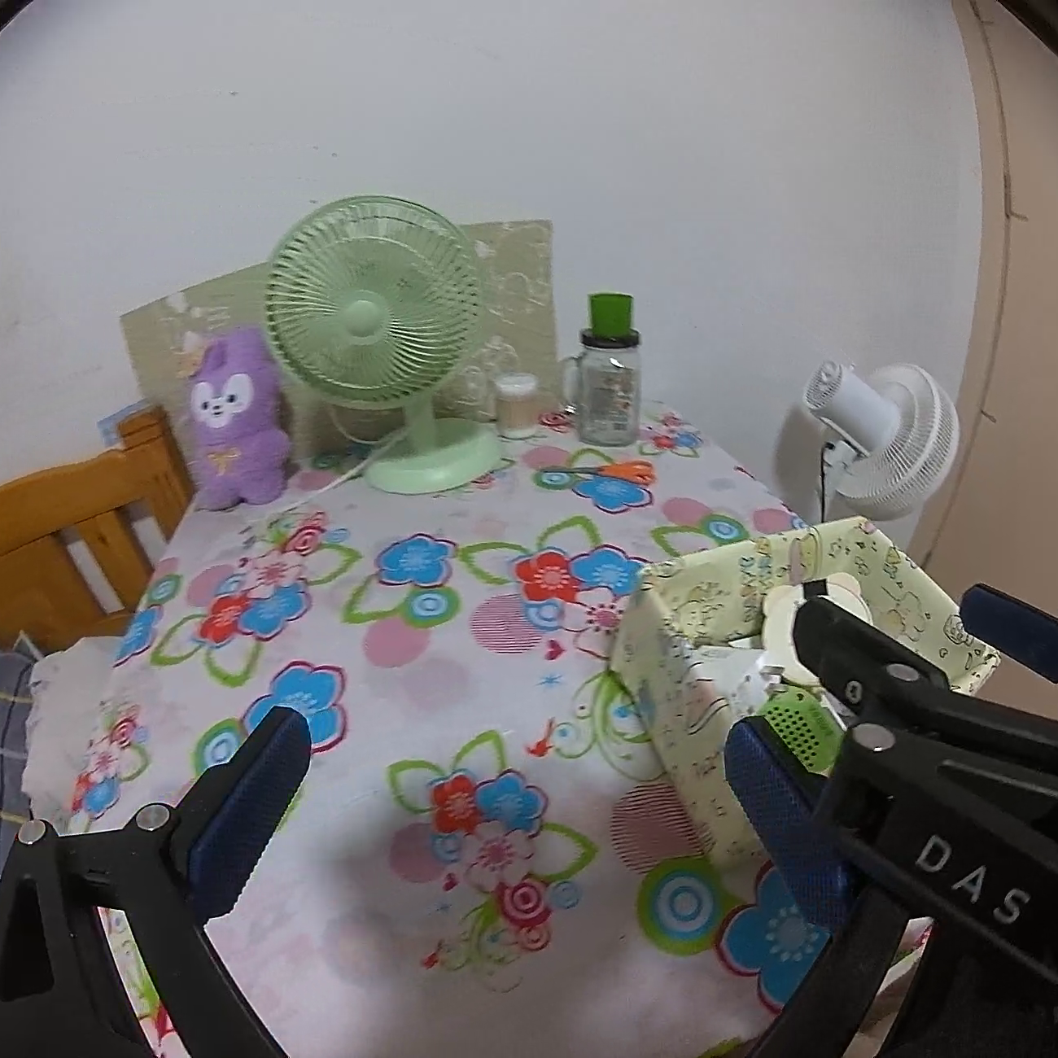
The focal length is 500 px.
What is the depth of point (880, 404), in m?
0.617
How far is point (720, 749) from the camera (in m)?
0.197
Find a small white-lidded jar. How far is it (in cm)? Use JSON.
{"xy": [513, 404], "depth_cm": 62.2}
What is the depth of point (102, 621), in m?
0.695
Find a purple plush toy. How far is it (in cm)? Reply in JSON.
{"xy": [236, 424], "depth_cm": 52.0}
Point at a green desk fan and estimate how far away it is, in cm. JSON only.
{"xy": [378, 326], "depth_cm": 39.4}
